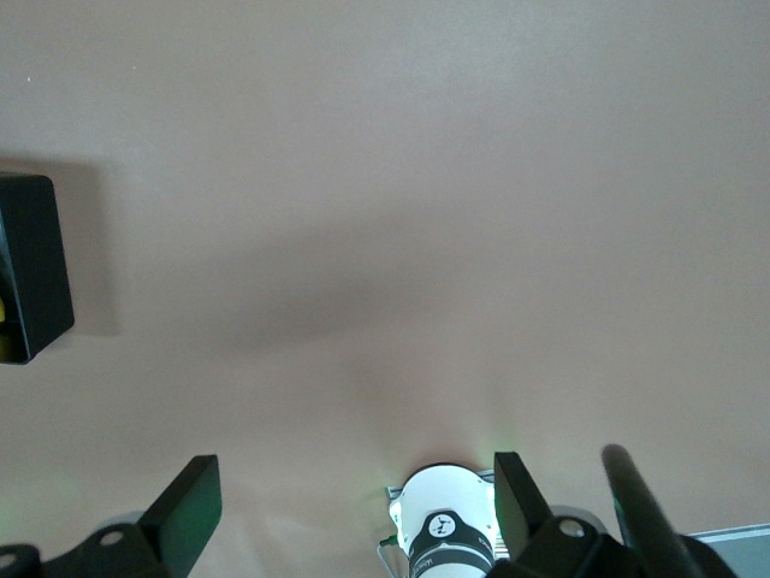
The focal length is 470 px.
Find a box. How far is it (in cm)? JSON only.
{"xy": [30, 264], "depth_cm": 58.9}
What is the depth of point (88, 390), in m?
0.732
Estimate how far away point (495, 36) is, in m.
0.539
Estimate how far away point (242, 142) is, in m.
0.593
